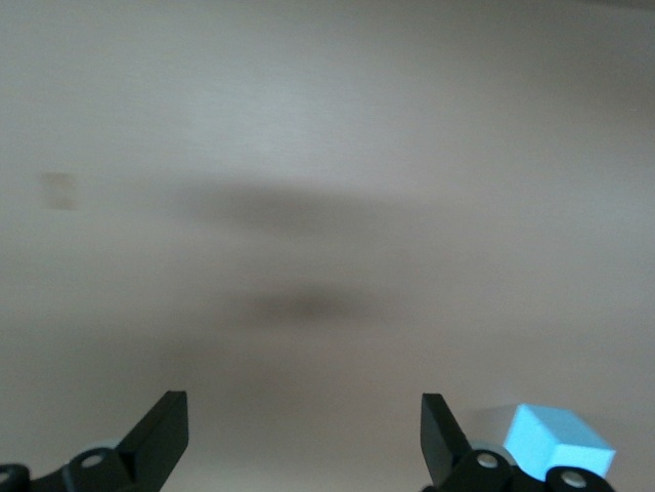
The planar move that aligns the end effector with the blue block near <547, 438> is 21.7 cm right and 13.5 cm down.
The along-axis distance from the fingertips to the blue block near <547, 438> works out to 20.1 cm.
